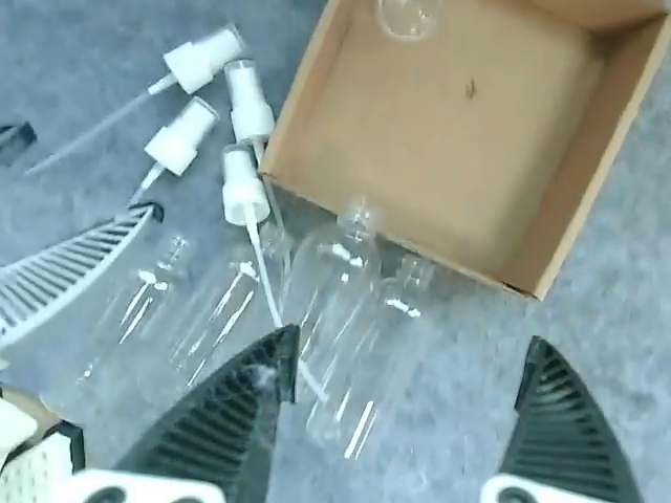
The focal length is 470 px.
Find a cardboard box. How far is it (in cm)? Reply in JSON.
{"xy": [472, 157], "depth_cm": 26.4}
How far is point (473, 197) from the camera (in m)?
0.265
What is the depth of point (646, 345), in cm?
26.9
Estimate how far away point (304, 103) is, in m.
0.239
